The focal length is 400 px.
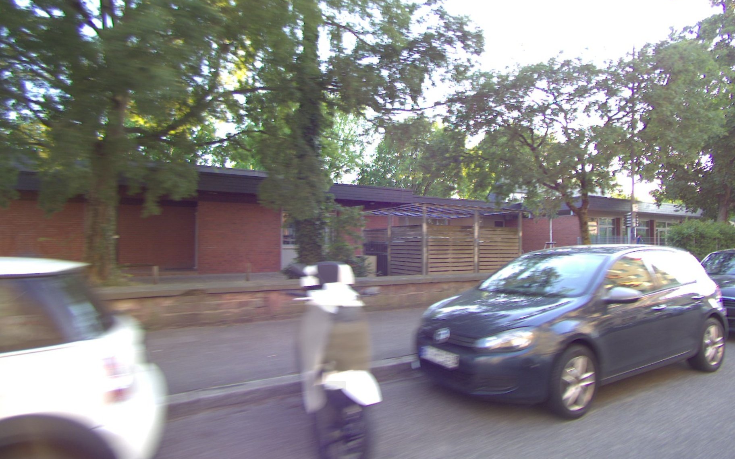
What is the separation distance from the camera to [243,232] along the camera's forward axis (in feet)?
55.3

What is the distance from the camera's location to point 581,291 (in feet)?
12.4

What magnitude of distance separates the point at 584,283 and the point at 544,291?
0.39m

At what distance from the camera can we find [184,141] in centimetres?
839

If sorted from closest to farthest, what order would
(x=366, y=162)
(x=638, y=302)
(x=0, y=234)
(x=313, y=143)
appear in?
(x=638, y=302)
(x=313, y=143)
(x=0, y=234)
(x=366, y=162)

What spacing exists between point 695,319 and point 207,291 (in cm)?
659

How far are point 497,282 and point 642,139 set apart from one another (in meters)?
9.81

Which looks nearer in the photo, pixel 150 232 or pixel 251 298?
pixel 251 298

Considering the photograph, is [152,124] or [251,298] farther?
[152,124]

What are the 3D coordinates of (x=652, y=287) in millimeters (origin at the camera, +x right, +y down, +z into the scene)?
(3030, 596, 4139)

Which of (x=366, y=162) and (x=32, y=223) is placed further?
(x=366, y=162)

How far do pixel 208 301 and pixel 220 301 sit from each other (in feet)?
0.57

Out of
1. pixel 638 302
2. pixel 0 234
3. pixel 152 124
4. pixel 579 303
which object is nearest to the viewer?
pixel 579 303

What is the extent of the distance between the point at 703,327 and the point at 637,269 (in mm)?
1291

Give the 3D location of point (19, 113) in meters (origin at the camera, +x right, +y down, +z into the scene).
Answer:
(-5.13, -1.65, 6.00)

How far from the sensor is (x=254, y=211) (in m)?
17.1

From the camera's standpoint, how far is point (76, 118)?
720 centimetres

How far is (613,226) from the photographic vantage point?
25.0 meters

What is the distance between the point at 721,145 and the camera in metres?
16.5

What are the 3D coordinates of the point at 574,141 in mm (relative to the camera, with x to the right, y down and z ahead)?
(5049, -2052, 9583)

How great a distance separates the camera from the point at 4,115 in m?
5.73

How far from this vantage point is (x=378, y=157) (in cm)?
4775

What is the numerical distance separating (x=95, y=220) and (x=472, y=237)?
10024 millimetres
